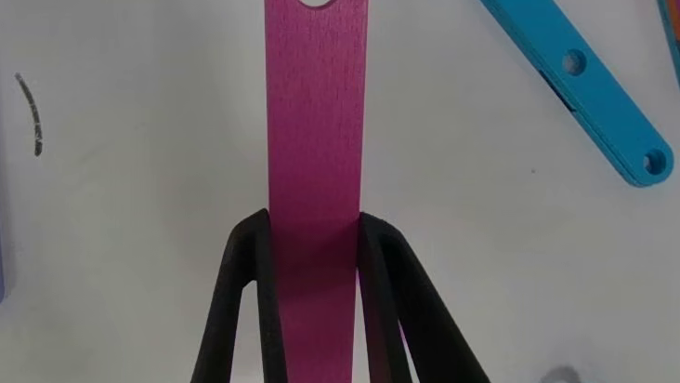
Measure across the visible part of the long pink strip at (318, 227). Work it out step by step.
Real size ≈ 1.8 cm
Edges: (271, 229), (358, 227)
Size in pixels = √((358 - 271)² + (229 - 227)²) = 87 px
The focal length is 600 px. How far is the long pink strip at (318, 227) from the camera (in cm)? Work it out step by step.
Depth = focal length × real size / size in pixels = 600 × 1.8 / 87 = 12.4 cm
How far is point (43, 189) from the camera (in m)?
0.197
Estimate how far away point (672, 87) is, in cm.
23.7
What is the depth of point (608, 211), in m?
0.233
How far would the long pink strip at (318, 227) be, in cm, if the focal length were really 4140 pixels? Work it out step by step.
Depth = focal length × real size / size in pixels = 4140 × 1.8 / 87 = 85.7 cm
